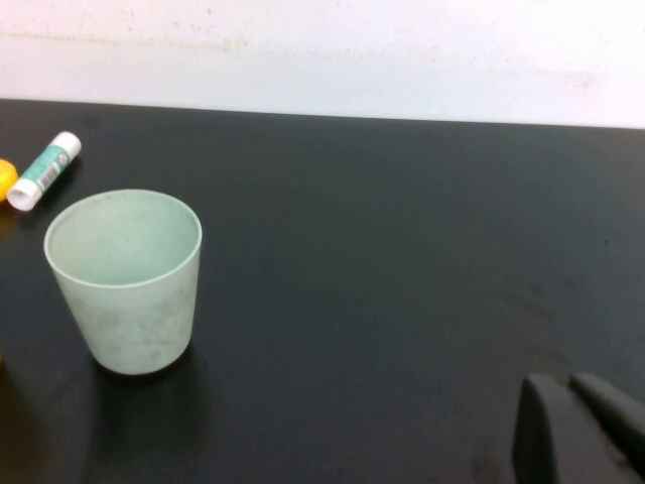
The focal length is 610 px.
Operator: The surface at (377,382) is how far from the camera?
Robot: 379 mm
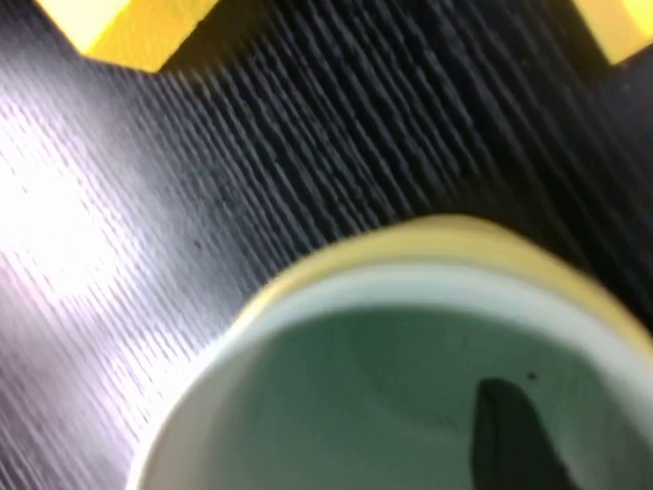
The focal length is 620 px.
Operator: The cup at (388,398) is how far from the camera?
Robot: 175 mm
